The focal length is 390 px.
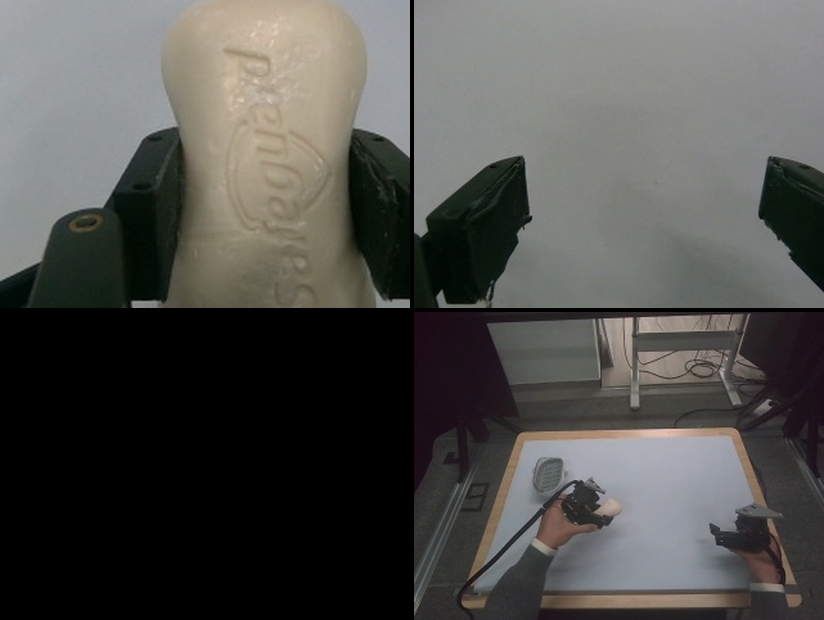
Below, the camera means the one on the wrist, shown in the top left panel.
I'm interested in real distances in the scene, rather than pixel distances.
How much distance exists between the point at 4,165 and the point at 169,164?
122mm

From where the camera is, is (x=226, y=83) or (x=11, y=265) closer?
(x=226, y=83)

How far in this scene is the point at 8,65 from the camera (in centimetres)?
19.4

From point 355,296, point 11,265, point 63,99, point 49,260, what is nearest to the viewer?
point 49,260

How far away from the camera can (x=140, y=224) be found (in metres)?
0.08

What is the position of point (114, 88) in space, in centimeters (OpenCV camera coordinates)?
(-4.3, -3.1, 19.0)

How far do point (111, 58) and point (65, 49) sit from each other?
23 millimetres

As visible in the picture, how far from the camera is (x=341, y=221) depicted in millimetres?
89

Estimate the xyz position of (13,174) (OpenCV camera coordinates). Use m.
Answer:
(-0.084, 0.009, 0.179)

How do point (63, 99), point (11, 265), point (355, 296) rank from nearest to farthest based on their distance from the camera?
point (355, 296) → point (11, 265) → point (63, 99)

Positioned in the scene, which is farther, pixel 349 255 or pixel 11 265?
pixel 11 265

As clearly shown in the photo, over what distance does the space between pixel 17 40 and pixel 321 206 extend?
0.17m

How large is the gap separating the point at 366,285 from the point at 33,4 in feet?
0.65

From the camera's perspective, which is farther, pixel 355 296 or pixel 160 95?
pixel 160 95

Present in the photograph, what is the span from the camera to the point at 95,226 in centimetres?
7.4

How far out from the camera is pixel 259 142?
87mm

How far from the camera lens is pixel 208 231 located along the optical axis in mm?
88

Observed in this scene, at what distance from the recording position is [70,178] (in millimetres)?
179

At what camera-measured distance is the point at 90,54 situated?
7.69 inches

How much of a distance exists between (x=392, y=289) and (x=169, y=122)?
13.0 centimetres

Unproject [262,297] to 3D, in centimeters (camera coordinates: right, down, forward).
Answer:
(1.2, 3.1, 8.2)

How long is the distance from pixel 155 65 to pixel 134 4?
0.04 metres

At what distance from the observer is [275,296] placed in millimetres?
82
